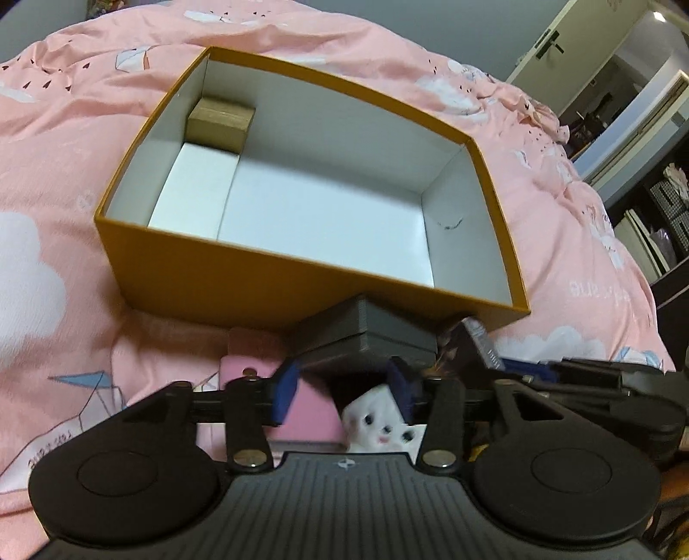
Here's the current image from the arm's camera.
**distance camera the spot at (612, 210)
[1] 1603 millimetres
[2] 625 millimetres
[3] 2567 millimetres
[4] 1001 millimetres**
[1] 1603 millimetres

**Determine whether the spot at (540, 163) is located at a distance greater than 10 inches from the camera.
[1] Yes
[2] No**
[1] Yes

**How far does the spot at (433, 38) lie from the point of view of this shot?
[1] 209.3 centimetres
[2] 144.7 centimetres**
[2] 144.7 centimetres

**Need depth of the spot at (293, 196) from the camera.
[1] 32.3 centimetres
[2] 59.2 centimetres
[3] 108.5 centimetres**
[1] 32.3 centimetres

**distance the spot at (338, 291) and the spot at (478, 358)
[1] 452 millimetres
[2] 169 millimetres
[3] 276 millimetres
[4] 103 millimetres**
[4] 103 millimetres

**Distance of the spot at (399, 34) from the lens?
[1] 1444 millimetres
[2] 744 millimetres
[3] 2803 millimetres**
[1] 1444 millimetres

